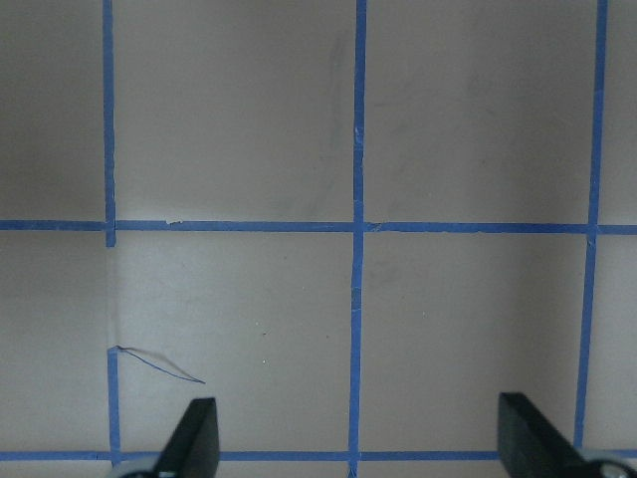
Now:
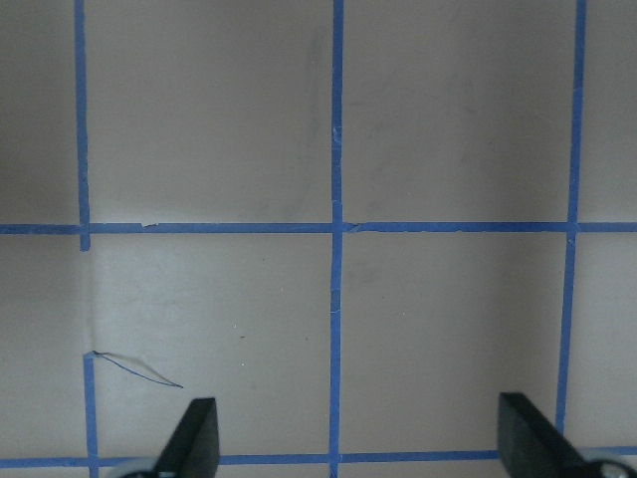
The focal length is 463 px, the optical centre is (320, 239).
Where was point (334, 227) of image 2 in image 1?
[356, 227]
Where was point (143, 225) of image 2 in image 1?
[168, 222]
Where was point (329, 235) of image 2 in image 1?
[351, 234]
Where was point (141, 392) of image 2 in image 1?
[164, 388]
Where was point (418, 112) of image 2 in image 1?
[440, 113]
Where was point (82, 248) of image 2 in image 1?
[107, 244]
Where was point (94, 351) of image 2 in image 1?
[117, 346]
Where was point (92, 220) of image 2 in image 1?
[117, 217]
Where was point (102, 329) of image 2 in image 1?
[126, 324]
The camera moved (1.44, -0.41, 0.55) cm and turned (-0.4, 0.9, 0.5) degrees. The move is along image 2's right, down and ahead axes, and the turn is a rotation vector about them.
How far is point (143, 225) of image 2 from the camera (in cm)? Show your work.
In image 1: (168, 222)
Lens distortion: small
With the camera's turn undone = (168, 222) rotated by (0.4, -0.9, -0.5) degrees = (160, 220)
Shift in x = 160 − 143 = 17 px
Pixels from centre = 160 − 320 = -160 px
Depth = (focal length × move right − pixels from centre × move ahead) / shift = (463 × 1.44 − (-160) × 0.55) / 17 = (666.72 − (-88)) / 17 = 754.72 / 17 = 44.4 cm
